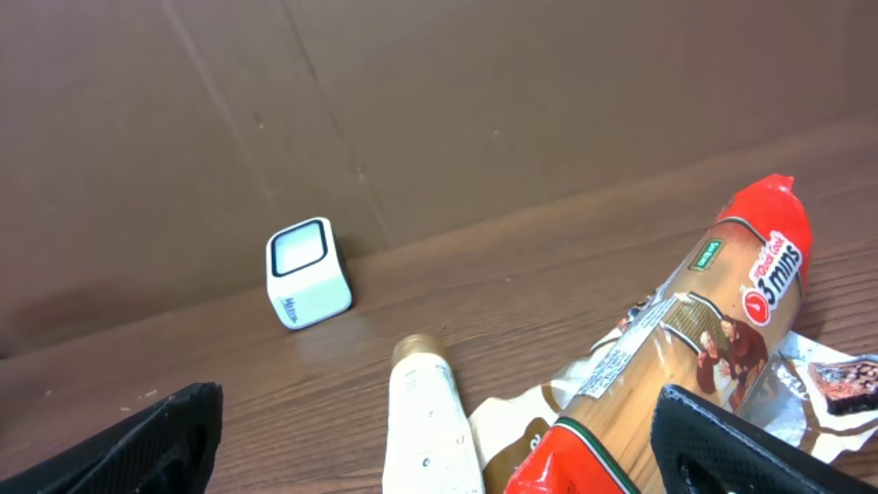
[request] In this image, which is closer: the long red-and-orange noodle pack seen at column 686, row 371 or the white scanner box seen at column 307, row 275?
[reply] the long red-and-orange noodle pack
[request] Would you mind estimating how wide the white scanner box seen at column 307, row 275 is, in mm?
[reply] 94 millimeters
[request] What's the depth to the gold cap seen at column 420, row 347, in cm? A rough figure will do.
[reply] 35 centimeters
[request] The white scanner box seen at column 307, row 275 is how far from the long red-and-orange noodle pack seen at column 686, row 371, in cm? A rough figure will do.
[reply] 41 centimeters
